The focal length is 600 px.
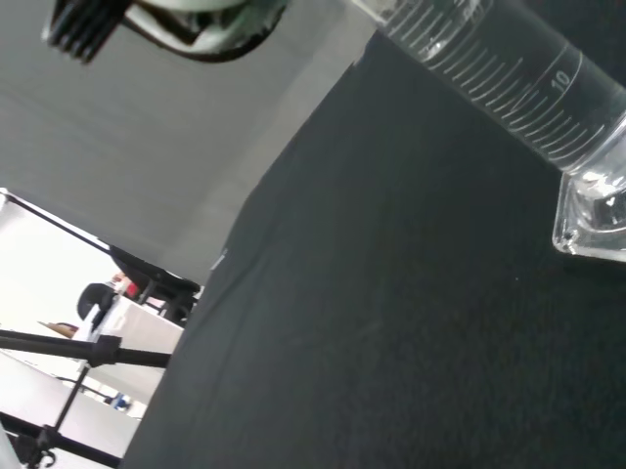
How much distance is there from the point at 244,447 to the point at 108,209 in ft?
5.68

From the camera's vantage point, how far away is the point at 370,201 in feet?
1.30

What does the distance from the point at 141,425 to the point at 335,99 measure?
45.4 centimetres

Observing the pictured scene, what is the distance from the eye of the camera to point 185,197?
1.89 meters

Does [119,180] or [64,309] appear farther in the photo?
[64,309]

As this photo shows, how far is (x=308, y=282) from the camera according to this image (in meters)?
0.42

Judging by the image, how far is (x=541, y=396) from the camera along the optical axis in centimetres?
16.6

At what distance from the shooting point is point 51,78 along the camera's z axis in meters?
1.65

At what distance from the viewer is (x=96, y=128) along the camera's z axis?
5.729 ft

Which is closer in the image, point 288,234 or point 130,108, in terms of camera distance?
point 288,234

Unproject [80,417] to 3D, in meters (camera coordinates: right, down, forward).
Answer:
(-0.865, 0.673, 2.222)

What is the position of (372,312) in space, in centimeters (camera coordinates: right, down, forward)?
(2.8, 3.8, 29.5)

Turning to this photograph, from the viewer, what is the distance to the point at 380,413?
0.773ft

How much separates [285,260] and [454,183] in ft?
0.80

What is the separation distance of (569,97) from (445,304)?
0.10 meters

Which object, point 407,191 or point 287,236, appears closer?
point 407,191

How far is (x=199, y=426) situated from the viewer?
46.0 cm

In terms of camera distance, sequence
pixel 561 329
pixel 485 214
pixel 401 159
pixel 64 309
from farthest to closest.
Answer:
pixel 64 309 → pixel 401 159 → pixel 485 214 → pixel 561 329

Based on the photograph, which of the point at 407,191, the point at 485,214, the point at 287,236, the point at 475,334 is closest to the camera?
the point at 475,334

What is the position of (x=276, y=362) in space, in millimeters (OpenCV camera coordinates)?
(-25, 82, 383)

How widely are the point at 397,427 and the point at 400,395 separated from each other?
0.56 inches

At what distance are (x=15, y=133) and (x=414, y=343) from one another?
182.5 centimetres

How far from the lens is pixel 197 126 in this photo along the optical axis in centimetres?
172.5
